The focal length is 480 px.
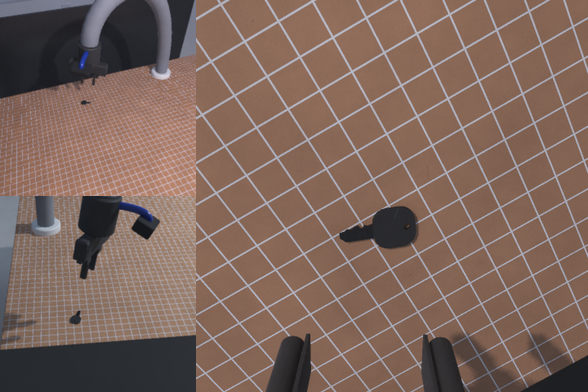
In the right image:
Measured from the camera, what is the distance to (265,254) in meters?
0.26

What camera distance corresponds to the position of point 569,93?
259mm

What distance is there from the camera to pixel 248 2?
0.21 meters

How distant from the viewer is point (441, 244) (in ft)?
0.92

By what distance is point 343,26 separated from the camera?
226 mm

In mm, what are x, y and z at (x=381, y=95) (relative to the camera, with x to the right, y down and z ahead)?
(-5, -50, 241)

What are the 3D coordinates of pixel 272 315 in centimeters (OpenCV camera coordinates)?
(-6.9, 6.9, 27.8)

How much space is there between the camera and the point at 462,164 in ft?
0.86

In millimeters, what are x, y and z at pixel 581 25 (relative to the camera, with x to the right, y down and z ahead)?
(96, -87, 247)

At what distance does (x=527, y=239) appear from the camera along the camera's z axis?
0.951 ft

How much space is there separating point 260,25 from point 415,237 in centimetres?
13.7

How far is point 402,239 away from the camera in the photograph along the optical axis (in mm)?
271

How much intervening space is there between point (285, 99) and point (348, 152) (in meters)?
0.04

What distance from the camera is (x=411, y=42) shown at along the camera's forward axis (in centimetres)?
23.4

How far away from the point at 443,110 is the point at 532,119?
50mm
